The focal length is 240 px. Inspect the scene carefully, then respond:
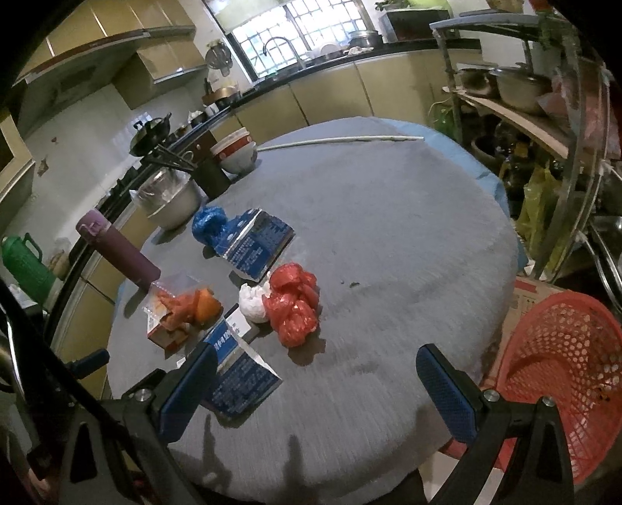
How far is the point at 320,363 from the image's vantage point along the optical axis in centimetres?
20.5

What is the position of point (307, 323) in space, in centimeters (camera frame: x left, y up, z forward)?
(0.6, -4.2, 19.8)

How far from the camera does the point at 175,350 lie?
0.952 feet

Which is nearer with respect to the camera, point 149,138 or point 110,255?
point 110,255

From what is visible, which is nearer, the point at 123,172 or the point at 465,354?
the point at 465,354

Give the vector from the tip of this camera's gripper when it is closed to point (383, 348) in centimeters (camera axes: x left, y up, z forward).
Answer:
(-5.7, -2.7, 6.0)

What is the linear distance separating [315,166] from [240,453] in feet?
1.570

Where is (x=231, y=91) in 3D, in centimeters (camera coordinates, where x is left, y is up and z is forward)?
(65.9, 144.9, 140.9)

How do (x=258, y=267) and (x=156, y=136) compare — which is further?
(x=156, y=136)

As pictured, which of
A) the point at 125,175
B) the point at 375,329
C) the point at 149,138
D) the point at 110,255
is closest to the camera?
the point at 375,329

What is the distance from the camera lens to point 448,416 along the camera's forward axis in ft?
0.244

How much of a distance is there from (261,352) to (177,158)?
1.847 ft

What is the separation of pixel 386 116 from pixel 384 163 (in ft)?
4.062

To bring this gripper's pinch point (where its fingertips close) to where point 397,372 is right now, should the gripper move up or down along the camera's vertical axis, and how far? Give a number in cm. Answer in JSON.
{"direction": "down", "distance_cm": 4.3}

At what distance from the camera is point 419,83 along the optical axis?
1.002m

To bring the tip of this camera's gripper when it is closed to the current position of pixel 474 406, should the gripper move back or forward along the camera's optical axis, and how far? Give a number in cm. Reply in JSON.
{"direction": "back", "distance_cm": 7.0}

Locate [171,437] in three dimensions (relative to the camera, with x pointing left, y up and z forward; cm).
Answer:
(5.3, -6.0, 6.0)

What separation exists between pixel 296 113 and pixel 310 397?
158.5 cm

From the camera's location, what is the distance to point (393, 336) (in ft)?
0.633

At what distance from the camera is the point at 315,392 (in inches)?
7.48

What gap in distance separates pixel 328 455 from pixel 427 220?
259mm

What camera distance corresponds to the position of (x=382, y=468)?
138mm

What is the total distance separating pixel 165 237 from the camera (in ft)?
1.912

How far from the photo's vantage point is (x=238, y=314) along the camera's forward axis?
0.851ft

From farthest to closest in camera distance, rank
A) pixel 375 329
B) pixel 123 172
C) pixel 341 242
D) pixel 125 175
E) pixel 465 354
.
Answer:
1. pixel 123 172
2. pixel 125 175
3. pixel 341 242
4. pixel 375 329
5. pixel 465 354

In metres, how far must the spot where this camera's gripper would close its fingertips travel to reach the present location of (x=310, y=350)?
0.095

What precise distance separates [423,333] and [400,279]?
2.41 inches
